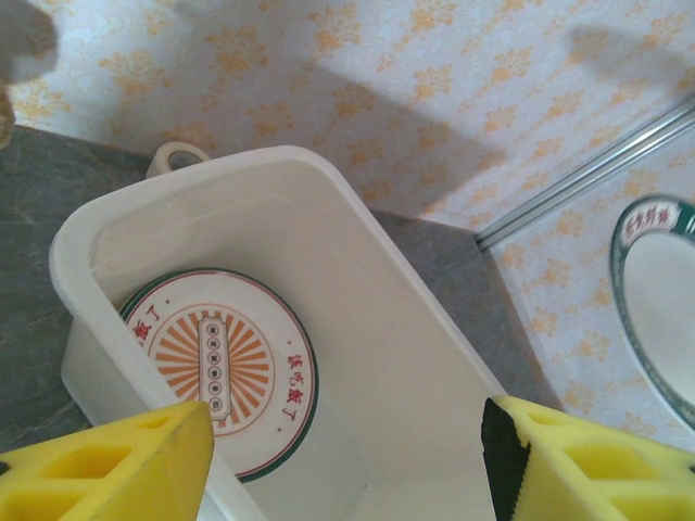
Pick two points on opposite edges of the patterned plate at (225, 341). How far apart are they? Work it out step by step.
Actual span ≈ 17.8 cm
Edges: (175, 273), (300, 441)
Span in the image = √((300 − 175)² + (441 − 273)²) = 209 px
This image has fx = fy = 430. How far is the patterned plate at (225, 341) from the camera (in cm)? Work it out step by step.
Distance = focal length × actual span ÷ span in the image = 430 × 17.8 ÷ 209 = 36.6 cm
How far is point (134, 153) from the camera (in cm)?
46.3
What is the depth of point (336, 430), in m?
0.45
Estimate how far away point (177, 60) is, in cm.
38.7
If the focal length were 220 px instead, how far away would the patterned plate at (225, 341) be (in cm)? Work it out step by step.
Distance = focal length × actual span ÷ span in the image = 220 × 17.8 ÷ 209 = 18.7 cm
